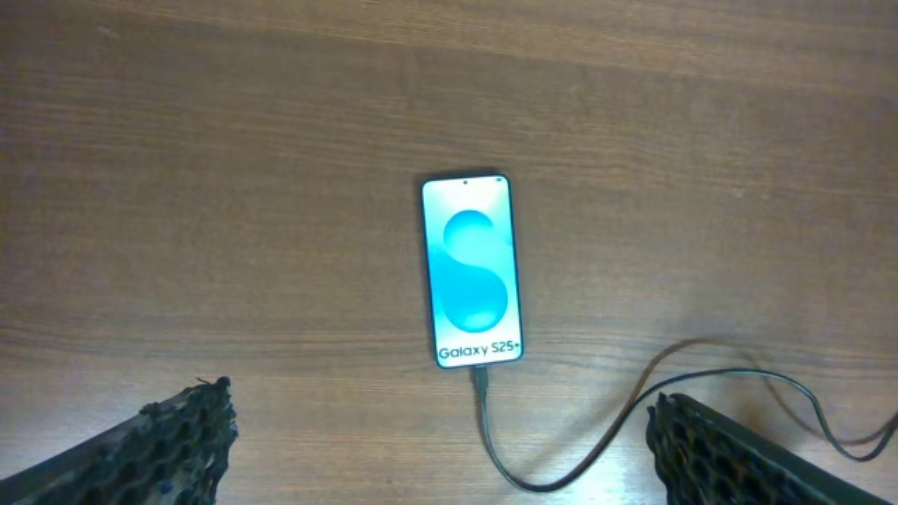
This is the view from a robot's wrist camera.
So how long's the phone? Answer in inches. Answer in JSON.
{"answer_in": 6.3}
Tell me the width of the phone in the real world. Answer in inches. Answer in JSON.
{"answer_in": 3.0}
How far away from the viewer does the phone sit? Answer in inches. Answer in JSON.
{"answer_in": 15.0}
